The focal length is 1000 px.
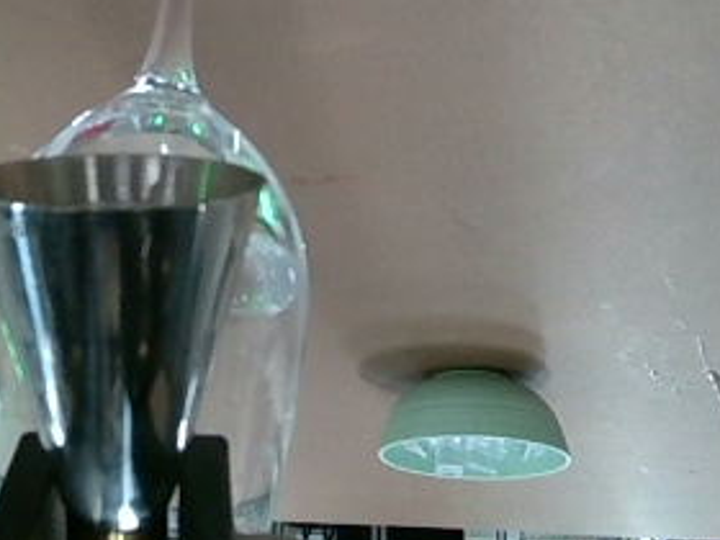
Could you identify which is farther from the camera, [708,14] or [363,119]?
[363,119]

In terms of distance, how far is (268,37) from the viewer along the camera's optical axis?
373 mm

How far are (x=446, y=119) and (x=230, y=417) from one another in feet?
0.783

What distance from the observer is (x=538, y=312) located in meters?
0.642

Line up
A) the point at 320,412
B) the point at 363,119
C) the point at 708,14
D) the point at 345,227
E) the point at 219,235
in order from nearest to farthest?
1. the point at 219,235
2. the point at 708,14
3. the point at 363,119
4. the point at 345,227
5. the point at 320,412

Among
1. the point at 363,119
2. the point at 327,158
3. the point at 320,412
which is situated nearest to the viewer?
the point at 363,119

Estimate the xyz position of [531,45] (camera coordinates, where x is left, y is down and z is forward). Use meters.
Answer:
(-0.063, -0.085, 0.382)

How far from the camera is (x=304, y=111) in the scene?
16.68 inches

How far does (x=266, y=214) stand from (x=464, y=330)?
463mm

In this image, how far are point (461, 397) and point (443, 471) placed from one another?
0.097 m

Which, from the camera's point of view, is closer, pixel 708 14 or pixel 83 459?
pixel 83 459

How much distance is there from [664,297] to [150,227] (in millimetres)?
533

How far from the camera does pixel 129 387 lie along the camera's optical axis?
0.129 m

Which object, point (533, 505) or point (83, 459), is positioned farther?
point (533, 505)

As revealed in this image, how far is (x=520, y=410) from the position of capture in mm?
729

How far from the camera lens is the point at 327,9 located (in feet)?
1.176

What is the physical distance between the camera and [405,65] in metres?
0.393

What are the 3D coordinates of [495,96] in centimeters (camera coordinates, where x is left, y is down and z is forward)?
(-5.4, -7.1, 41.5)

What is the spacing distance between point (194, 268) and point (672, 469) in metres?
0.960

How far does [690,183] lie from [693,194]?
0.041 ft

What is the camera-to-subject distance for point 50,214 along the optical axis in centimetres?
11.7

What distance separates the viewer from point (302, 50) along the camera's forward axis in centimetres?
38.3

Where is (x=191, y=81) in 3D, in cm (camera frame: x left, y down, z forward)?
(4.2, -4.8, 24.6)
